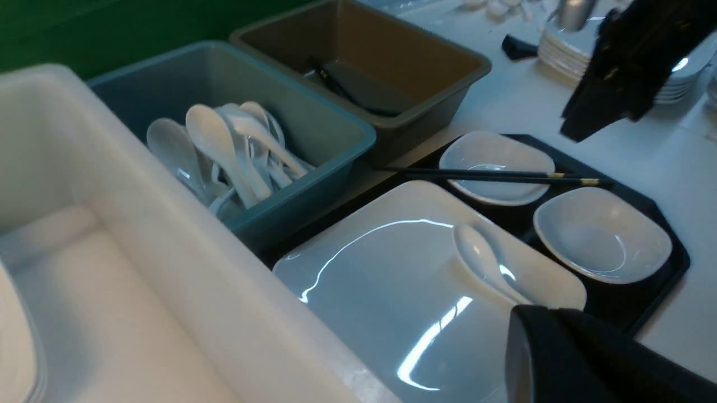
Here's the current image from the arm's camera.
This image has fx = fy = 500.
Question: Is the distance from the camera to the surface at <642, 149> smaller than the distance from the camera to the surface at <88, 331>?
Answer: no

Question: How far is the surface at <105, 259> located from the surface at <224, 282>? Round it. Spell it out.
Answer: twenty-three centimetres

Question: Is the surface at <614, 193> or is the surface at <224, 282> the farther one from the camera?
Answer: the surface at <614, 193>

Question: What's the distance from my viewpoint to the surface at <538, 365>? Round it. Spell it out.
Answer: nine centimetres

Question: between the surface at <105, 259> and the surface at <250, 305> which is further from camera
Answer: the surface at <105, 259>

